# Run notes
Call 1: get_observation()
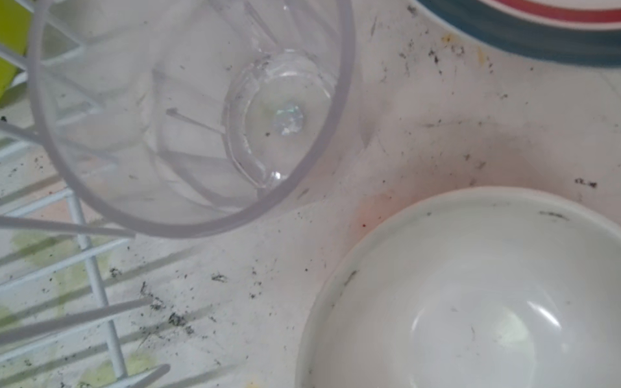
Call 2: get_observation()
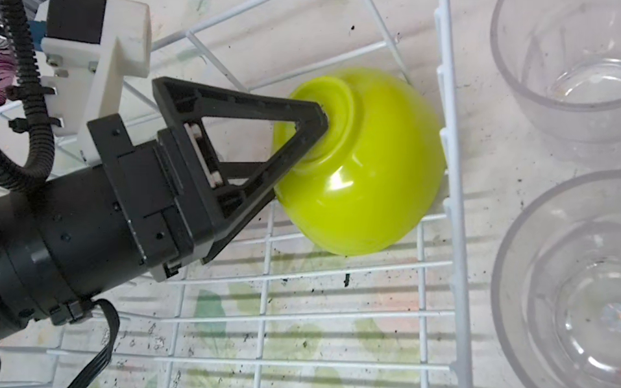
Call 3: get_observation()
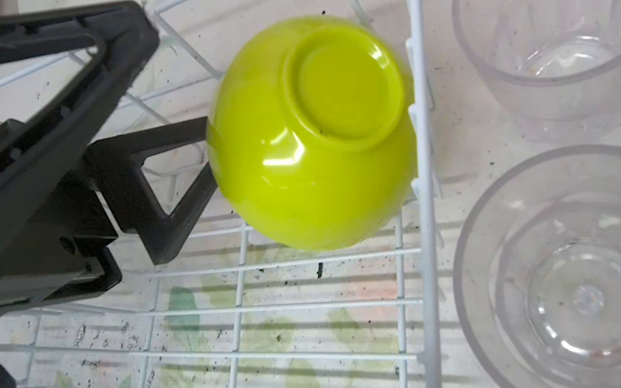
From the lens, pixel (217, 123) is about 191 mm away.
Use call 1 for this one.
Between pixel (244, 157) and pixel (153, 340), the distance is 88 mm.
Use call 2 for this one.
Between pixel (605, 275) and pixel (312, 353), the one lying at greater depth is pixel (312, 353).
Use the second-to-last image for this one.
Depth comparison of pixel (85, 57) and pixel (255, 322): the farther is pixel (255, 322).
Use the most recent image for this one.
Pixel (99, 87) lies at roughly 126 mm from the camera.
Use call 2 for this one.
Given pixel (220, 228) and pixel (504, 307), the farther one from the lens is pixel (220, 228).
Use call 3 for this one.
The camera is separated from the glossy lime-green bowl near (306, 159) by 170 mm.
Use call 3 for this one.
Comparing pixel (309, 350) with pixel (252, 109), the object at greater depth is pixel (309, 350).
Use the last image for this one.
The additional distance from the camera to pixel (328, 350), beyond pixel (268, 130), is 95 mm.
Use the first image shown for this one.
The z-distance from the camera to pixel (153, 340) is 209 mm.
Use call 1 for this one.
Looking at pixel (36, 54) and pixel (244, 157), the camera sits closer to pixel (36, 54).
